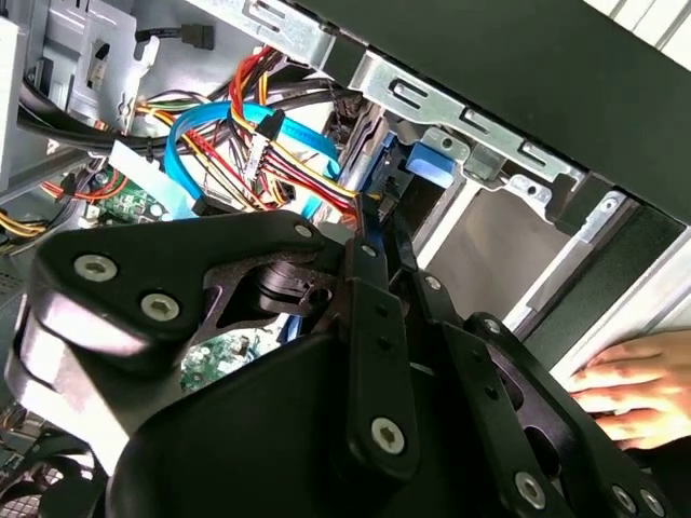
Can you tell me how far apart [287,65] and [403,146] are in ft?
0.32

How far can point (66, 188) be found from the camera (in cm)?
26.2

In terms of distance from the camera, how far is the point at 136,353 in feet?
0.22

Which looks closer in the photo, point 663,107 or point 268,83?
point 663,107

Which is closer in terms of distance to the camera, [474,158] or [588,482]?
[588,482]

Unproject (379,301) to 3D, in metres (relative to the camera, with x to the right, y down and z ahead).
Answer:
(0.008, 0.010, 0.096)

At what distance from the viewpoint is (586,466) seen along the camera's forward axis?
0.09m

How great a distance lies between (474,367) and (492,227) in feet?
0.59

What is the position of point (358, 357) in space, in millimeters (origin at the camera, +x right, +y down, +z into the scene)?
(3, 18, 77)

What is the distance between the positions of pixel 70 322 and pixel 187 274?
0.78 inches

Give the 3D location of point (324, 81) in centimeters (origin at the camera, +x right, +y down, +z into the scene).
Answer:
(-1.0, -9.1, 22.1)

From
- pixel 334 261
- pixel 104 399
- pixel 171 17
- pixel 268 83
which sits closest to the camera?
pixel 104 399

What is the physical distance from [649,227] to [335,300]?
4.48 inches

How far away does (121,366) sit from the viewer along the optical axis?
0.07 meters

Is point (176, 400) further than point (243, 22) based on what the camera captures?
No

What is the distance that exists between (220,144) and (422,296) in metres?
0.17

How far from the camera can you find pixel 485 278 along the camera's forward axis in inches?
9.47

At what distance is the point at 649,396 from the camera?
350mm

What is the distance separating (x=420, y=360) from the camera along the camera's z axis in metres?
0.10

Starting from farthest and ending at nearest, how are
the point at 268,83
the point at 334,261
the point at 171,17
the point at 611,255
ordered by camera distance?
the point at 171,17 > the point at 268,83 > the point at 611,255 > the point at 334,261

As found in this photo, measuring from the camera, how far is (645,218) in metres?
0.14

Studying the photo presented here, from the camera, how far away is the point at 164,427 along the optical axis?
60mm

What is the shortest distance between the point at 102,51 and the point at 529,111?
21.8 centimetres
